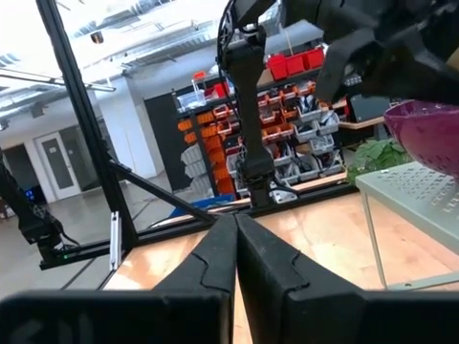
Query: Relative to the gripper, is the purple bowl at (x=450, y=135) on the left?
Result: nope
